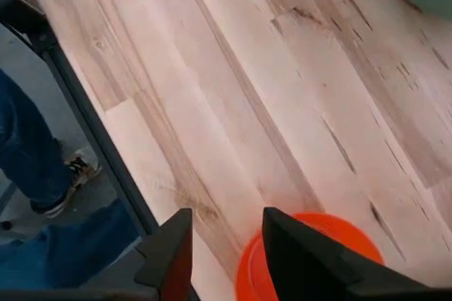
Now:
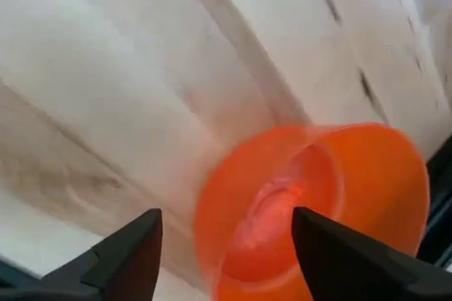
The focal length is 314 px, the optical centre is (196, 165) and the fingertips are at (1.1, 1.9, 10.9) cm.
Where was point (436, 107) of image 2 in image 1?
[447, 248]
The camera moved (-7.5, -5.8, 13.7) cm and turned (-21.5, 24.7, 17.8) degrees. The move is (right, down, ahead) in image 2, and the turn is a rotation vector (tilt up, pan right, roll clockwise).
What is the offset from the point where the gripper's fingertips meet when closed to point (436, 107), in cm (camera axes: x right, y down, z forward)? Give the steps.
Same point in image 1: (447, 248)
Lens distortion: small
Without the rotation = (447, 248) rotated by (21.5, -24.7, -17.8) degrees = (270, 77)
Shift in x = 270 − 436 = -166 px
Pixels from centre = 270 − 196 = 74 px
Depth = (focal length × move right − pixels from centre × move ahead) ÷ shift = (314 × (-7.5) − 74 × 13.7) ÷ (-166) = (-2355 − 1013.8) ÷ (-166) = -3368.8 ÷ (-166) = 20.3 cm
Right of the camera ≈ 15.7 cm
Down from the camera ≈ -3.8 cm
Offset = (right, down, depth) − fingertips = (15.7, -3.8, 20.3) − (1.1, 1.9, 10.9) = (14.6, -5.7, 9.4) cm
Between the fingers? no
